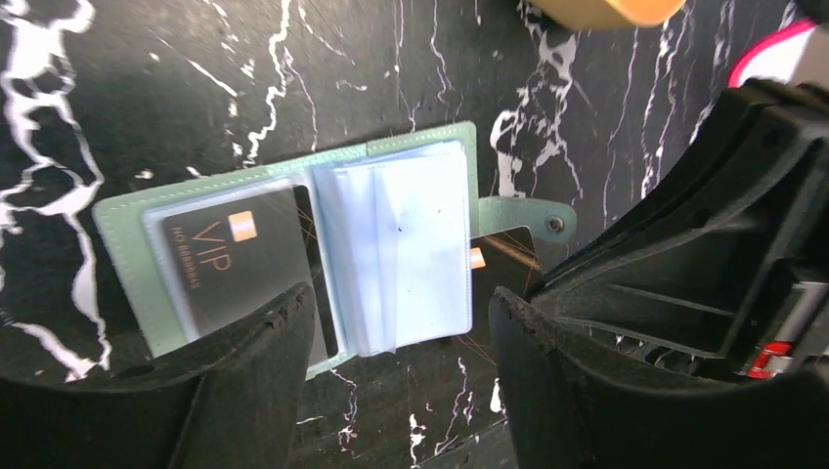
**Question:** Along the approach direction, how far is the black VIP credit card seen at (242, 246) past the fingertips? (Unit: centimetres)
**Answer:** 2.0 cm.

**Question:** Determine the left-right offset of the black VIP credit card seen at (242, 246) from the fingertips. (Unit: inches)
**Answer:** 2.4 in to the left.

